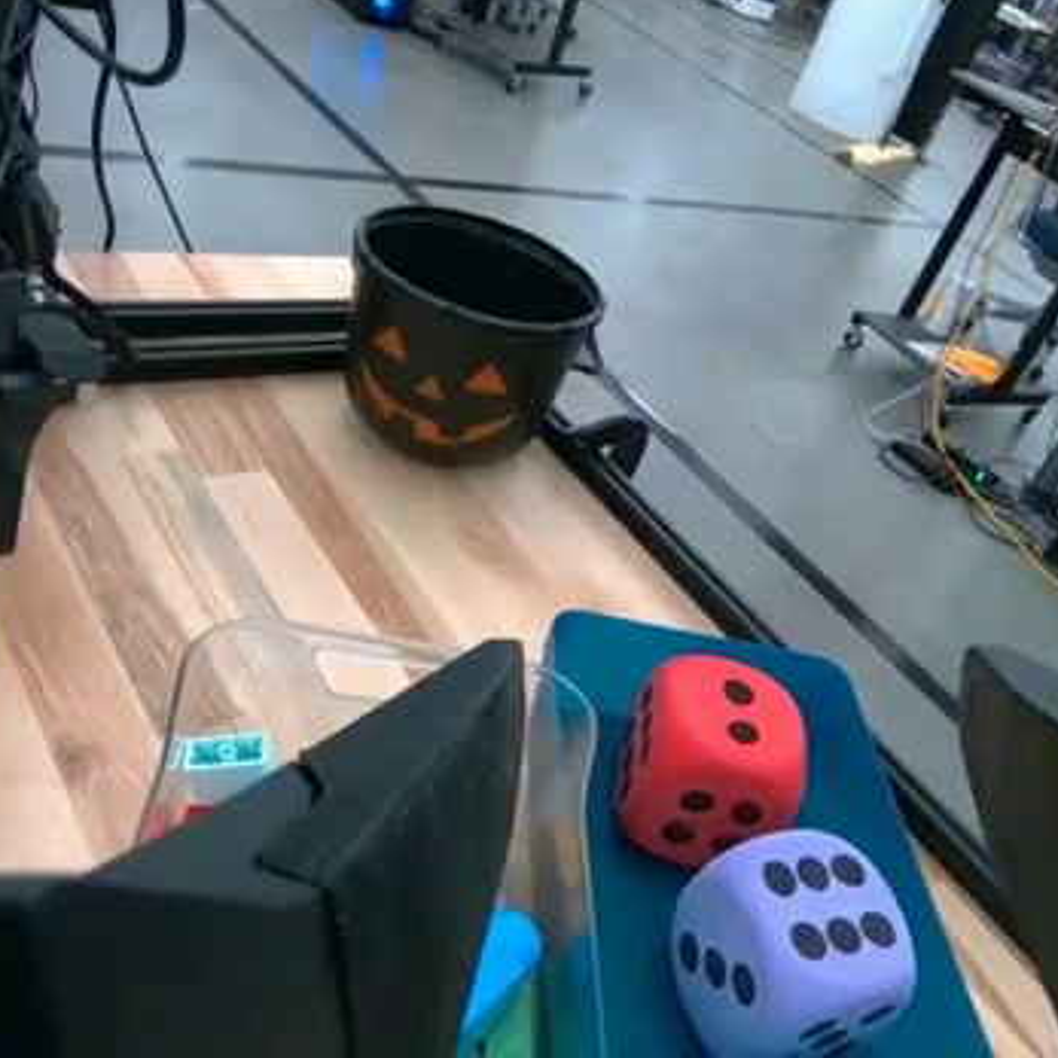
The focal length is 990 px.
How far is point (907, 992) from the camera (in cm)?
42.0
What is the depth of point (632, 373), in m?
3.148
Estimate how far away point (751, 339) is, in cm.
370.7
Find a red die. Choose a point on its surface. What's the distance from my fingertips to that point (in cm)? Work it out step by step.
Where the fingertips would meet: at (748, 685), depth ≈ 10.9 cm
Red die: at (718, 742), depth ≈ 48.4 cm
Forward = object depth − fingertip depth = 48.4 − 10.9 = 37.5 cm
Right of the fingertips ≈ 2.1 cm
Down from the fingertips ≈ 9.2 cm
Straight-line distance = √(forward² + right² + down²) = √(37.5² + 2.1² + 9.2²) = 38.7 cm
